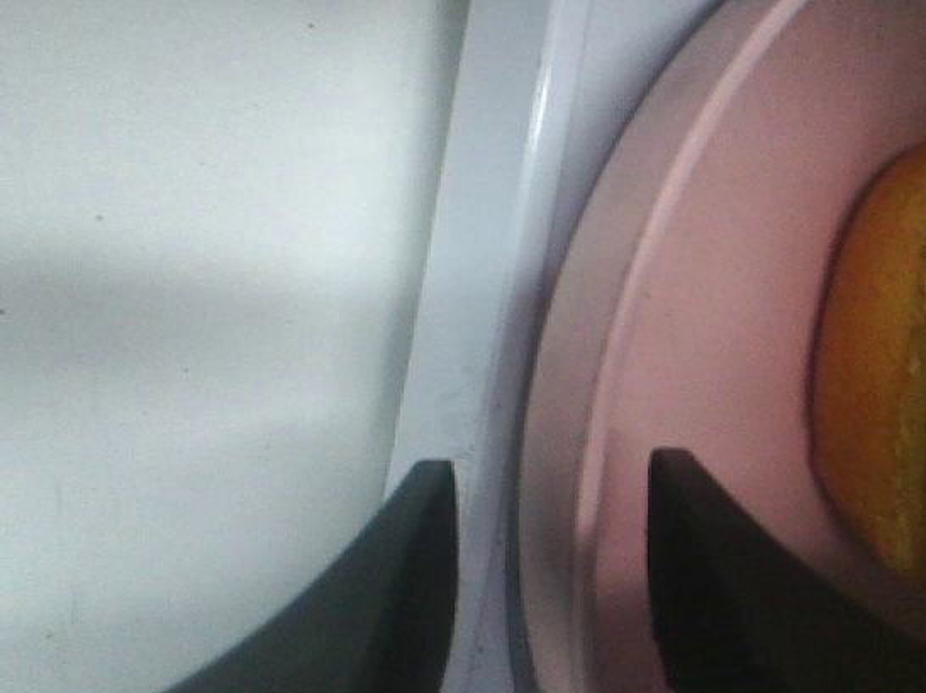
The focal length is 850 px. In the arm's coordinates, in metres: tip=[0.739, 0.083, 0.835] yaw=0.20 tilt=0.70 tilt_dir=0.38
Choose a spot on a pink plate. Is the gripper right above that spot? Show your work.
Pink plate: at (891, 33)
Spot straight below the gripper: (545, 512)
Gap right in the picture ≈ 0.099 m
Gap up in the picture ≈ 0.069 m
Picture right, in the arm's axes = (cos(yaw), sin(yaw)) = (cos(0.20), sin(0.20)) = (0.980, 0.199)
Picture up, in the arm's axes = (-sin(yaw), cos(yaw)) = (-0.199, 0.980)
Move = gap right × picture right + gap up × picture up = 0.099 × (0.980, 0.199) + 0.069 × (-0.199, 0.980) = (0.083, 0.087) m
Goal = tip + move = (0.739, 0.083) + (0.083, 0.087) = (0.822, 0.170) m
Length of the move = √(0.083² + 0.087²) = 0.120 m
Lined up (within 0.02 m)? 0.120 ≥ 0.02, so no
